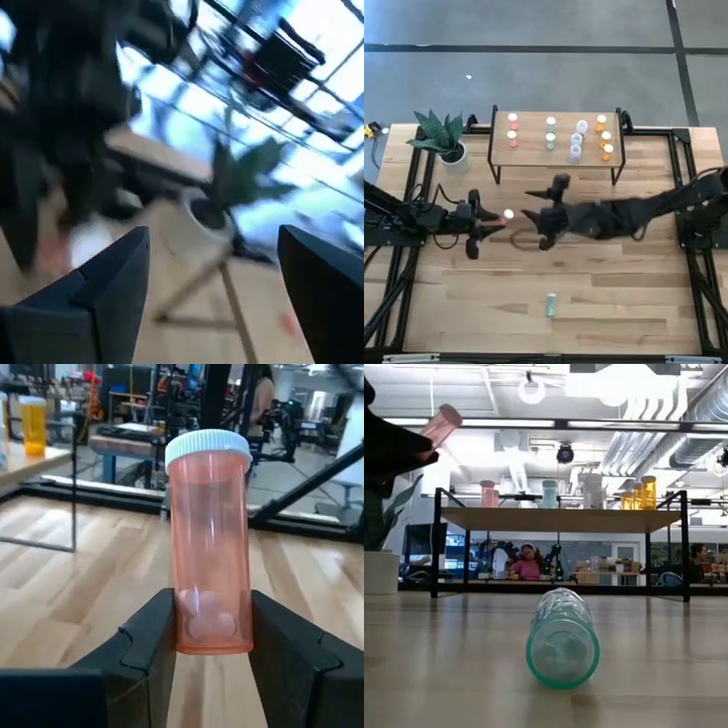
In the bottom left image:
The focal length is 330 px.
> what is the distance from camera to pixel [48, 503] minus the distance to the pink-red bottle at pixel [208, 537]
58.6 cm
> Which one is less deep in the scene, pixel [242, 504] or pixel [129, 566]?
pixel [242, 504]
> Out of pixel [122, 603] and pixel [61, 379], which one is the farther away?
pixel [61, 379]
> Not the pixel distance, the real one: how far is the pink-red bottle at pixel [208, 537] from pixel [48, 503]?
65.6 cm
